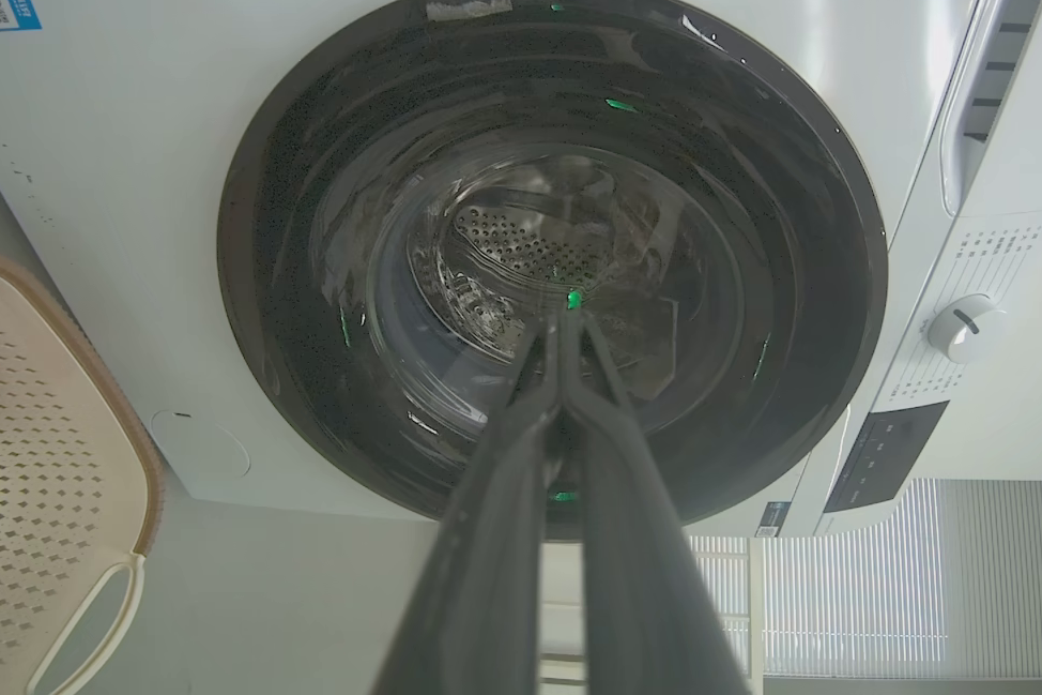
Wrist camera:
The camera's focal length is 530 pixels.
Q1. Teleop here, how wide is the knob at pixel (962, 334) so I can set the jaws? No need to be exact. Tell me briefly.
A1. To grasp the knob at pixel (962, 334), the gripper must open about 6 centimeters.

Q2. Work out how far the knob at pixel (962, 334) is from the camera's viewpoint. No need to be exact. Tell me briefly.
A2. The knob at pixel (962, 334) appears at a camera distance of 45 centimeters.

